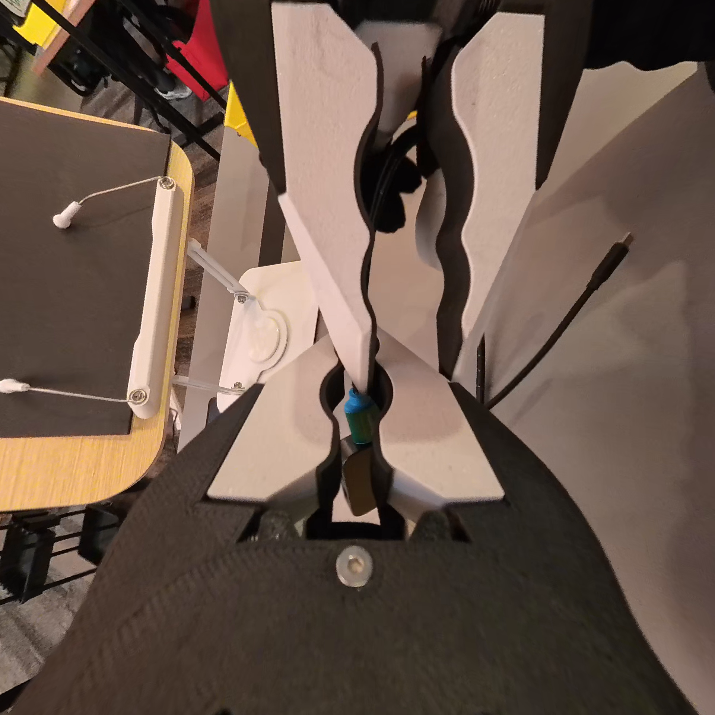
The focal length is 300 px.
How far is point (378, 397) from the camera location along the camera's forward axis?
108 mm

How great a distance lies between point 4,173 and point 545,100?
1.293ft

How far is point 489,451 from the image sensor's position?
0.073 meters

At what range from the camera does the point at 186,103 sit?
89.77 inches

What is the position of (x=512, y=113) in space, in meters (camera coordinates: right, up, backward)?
(0.041, 0.065, -0.079)

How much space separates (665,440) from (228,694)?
292 mm

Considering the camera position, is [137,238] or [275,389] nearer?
[275,389]

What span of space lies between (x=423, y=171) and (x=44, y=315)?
0.984 feet

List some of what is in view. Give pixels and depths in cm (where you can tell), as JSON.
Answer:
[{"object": "loose cable", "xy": [565, 324]}, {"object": "worktop", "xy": [619, 387], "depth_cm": 22.9}]

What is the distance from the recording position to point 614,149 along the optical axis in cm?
25.7

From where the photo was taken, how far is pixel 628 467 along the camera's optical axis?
0.717 feet

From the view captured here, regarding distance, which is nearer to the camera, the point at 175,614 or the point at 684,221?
the point at 175,614

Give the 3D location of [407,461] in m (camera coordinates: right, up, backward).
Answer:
(0.012, -0.024, -0.071)

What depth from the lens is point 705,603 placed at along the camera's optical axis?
190 mm

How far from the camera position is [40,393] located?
0.225m

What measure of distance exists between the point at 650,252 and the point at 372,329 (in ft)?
0.908

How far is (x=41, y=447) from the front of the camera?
22.0cm

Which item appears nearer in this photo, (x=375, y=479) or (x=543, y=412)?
(x=375, y=479)
